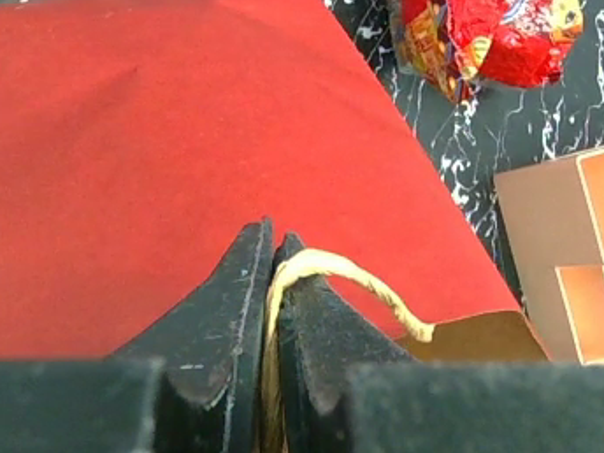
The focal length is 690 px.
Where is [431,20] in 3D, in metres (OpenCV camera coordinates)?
(0.089, -0.142, 0.466)

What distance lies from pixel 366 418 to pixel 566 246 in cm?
54.8

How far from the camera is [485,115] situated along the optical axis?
0.593 metres

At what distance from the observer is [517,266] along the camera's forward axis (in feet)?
1.938

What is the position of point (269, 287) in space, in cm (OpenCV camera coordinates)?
(-0.5, 1.0, 11.3)

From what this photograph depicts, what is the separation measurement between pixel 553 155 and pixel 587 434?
64.2 cm

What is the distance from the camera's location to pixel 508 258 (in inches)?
23.19

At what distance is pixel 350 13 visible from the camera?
1.749 ft

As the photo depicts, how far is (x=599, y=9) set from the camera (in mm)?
688

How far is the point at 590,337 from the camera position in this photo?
56.6cm

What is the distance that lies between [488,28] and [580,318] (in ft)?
0.832

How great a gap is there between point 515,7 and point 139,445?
0.536 metres

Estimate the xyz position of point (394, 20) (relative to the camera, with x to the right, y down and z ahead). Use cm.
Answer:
(7.0, -15.6, 50.9)

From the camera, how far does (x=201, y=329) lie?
92mm

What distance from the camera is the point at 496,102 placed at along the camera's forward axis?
0.601 meters

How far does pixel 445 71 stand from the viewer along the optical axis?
467 mm

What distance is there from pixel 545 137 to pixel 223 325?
1.936 ft
